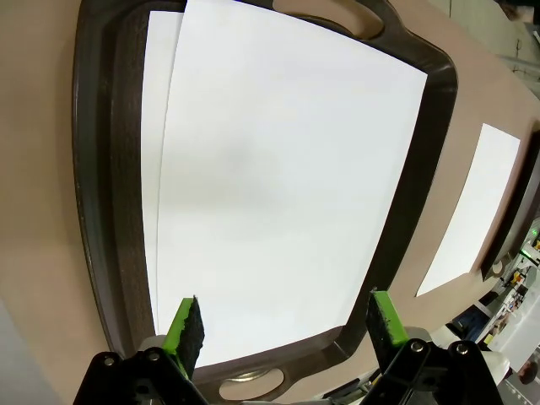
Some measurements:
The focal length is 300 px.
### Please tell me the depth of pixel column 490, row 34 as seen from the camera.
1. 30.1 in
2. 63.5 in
2.

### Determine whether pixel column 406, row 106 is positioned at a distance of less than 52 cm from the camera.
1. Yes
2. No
1.

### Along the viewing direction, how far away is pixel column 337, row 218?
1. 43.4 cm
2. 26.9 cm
2.

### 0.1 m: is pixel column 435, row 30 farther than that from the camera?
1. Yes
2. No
1.

